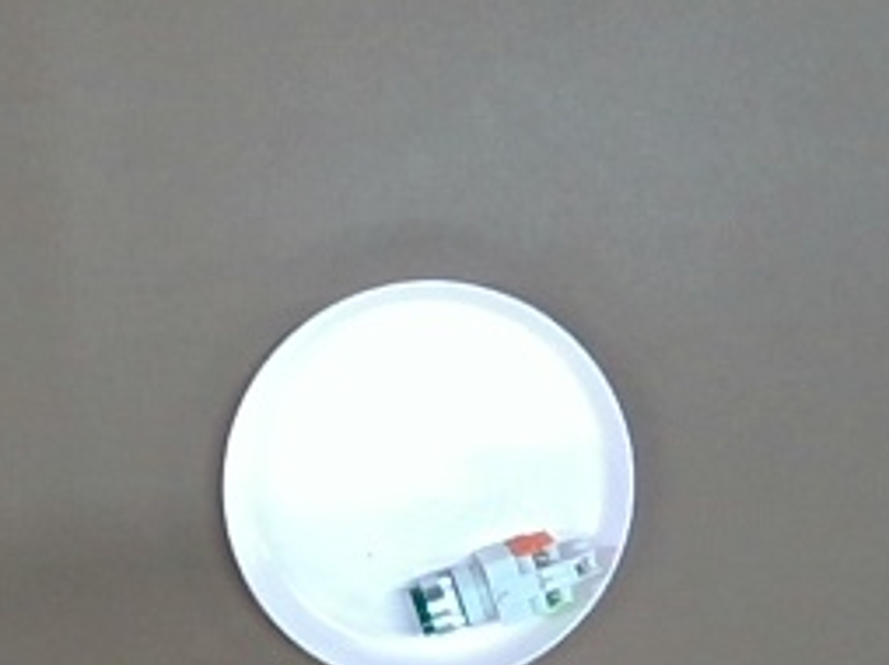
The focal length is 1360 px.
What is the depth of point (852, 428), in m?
0.625
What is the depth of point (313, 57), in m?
0.603
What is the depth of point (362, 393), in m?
0.614
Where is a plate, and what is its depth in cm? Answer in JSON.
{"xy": [425, 421], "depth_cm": 61.6}
